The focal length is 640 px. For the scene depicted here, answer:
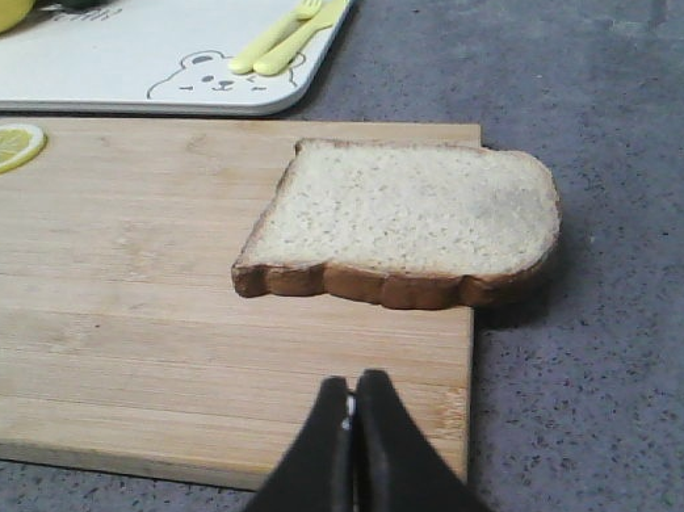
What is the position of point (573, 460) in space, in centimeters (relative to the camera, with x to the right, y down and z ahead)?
(8.3, 7.3, 23.4)

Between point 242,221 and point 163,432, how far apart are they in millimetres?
126

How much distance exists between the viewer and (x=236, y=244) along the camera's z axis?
1.048ft

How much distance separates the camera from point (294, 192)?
0.319 m

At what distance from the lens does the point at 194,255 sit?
0.316 meters

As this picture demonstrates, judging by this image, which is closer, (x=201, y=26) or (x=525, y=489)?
(x=525, y=489)

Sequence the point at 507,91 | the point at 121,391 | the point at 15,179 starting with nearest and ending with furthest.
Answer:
1. the point at 121,391
2. the point at 15,179
3. the point at 507,91

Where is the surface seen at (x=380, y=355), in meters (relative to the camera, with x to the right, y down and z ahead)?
(0.015, 0.039, 0.258)

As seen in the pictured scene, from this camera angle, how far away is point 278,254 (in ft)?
0.930

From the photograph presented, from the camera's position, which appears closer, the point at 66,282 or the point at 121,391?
the point at 121,391

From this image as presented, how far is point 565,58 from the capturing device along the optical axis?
479 mm

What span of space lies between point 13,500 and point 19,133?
0.859 ft

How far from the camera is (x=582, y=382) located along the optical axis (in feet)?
0.848

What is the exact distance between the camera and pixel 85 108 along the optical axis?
18.50 inches

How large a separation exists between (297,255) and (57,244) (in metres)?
0.135

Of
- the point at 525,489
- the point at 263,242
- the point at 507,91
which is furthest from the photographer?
the point at 507,91

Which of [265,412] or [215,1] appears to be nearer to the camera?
[265,412]

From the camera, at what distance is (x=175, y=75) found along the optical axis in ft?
1.680

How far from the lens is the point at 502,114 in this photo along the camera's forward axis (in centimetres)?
42.6

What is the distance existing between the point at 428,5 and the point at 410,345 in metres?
0.422

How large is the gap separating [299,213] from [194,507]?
13.5cm

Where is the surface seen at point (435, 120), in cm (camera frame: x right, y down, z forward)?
(6.2, -9.0, 42.8)

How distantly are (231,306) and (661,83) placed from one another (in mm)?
334
